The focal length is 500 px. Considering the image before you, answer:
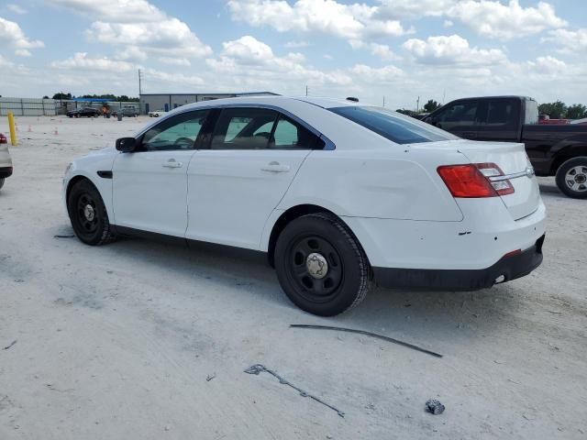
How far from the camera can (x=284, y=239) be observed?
12.2 ft

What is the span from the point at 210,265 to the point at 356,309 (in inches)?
66.3

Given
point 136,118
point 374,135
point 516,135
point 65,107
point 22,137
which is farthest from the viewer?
point 65,107

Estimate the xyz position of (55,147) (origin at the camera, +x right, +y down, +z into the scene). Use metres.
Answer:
(-8.60, -2.63, 17.89)

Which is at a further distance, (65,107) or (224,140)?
(65,107)

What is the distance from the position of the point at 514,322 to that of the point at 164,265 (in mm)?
3159

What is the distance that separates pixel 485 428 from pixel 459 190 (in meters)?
1.35

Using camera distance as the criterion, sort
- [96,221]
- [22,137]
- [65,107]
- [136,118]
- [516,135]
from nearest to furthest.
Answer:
[96,221], [516,135], [22,137], [136,118], [65,107]

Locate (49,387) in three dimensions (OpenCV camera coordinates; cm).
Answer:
(-135, 93, 274)

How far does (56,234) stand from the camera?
6.00 metres

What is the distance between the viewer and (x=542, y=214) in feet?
12.0

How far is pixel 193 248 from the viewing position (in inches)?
176

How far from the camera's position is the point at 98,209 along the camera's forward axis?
5301 millimetres

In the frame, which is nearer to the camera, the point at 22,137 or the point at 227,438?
the point at 227,438

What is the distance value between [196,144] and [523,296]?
3.08 meters

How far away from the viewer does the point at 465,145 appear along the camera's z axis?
346 centimetres

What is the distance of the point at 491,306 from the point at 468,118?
23.2 ft

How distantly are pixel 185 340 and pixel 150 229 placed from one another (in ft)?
5.64

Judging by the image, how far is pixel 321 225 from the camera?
11.5ft

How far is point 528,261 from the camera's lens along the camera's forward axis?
11.0 feet

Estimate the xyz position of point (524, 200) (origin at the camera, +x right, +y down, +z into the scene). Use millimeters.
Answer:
(1583, -135, 3398)

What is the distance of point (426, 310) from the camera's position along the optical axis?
3.85 metres

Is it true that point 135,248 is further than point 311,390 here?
Yes
